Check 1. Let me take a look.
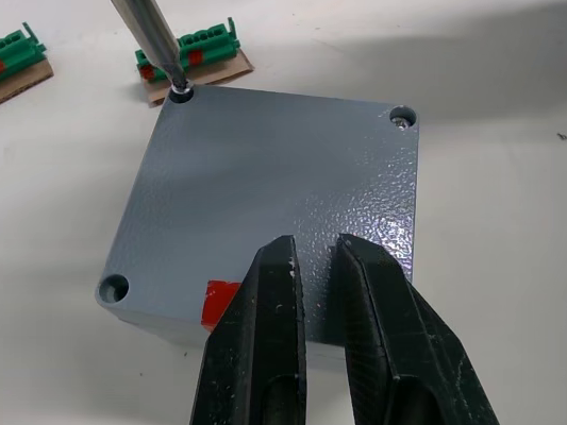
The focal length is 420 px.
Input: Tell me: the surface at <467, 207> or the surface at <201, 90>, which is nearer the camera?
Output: The surface at <201, 90>.
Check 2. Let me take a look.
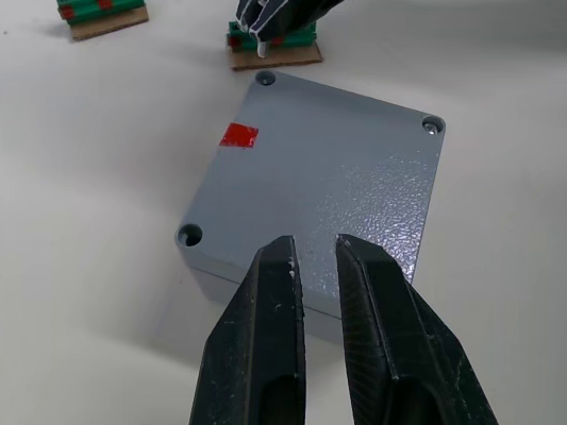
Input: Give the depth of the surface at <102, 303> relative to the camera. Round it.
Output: Approx. 7 in.
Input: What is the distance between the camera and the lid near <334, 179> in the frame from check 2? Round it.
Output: Approx. 5 in.
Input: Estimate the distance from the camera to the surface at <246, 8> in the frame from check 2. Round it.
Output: Approx. 5 in.
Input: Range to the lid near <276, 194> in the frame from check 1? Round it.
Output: Approx. 4 in.
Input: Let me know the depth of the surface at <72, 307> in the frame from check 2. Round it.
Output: Approx. 7 in.
